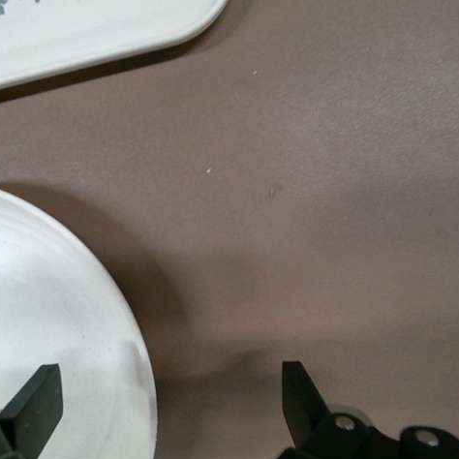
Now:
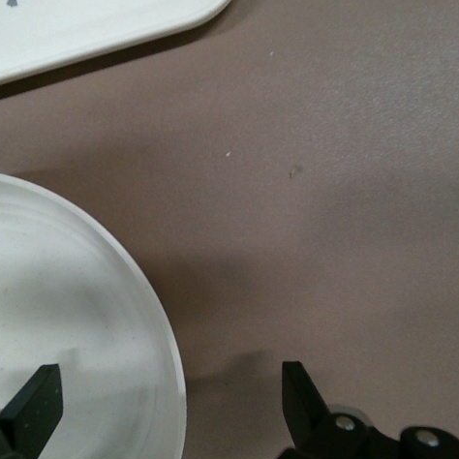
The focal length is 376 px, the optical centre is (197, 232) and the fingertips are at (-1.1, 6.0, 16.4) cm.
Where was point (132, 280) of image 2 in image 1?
[109, 293]
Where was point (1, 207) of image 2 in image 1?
out of view
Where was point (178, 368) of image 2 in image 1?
[149, 374]
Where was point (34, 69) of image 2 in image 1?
[18, 79]
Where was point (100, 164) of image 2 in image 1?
[81, 175]
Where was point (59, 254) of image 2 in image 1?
[38, 263]
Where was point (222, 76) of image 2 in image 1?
[205, 92]
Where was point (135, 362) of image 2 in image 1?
[110, 372]
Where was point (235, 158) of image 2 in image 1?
[216, 174]
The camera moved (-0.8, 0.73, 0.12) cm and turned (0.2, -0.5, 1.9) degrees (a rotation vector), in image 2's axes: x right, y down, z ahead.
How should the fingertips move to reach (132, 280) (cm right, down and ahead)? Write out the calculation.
Match in image 1: (109, 293)
Lens distortion: small
Corrected for the turn = (109, 293) rotated by (-0.2, 0.5, -1.9) degrees = (114, 297)
Disparity in x = 114 - 132 = -18 px
Pixels from centre = 114 - 197 = -83 px
Depth = (focal length * move right - pixels from centre * move ahead) / disparity = (376 * (-0.8) - (-83) * 0.12) / (-18) = (-300.8 - (-9.96)) / (-18) = -290.84 / (-18) = 16.2 cm
Right of the camera = (x - centre x) * depth / focal length = (132 - 197) * 16.2 / 376 = -2.8 cm
Down from the camera = (y - centre y) * depth / focal length = (280 - 232) * 16.2 / 376 = 2.1 cm
From the fingertips = (right, down, depth) - fingertips = (-2.8, 2.1, 16.2) - (-1.1, 6.0, 16.4) = (-1.7, -3.9, -0.2) cm
Between the fingers? no
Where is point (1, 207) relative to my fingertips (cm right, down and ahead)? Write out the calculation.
Match in image 1: out of view, so can't triangulate
Estimated depth: about 16.8 cm
Right of the camera = (x - centre x) * depth / focal length = (1 - 197) * 16.8 / 376 = -8.8 cm
Down from the camera = (y - centre y) * depth / focal length = (207 - 232) * 16.8 / 376 = -1.1 cm
From the fingertips = (right, down, depth) - fingertips = (-8.8, -1.1, 16.8) - (-1.1, 6.0, 16.4) = (-7.7, -7.1, 0.4) cm
Between the fingers? no
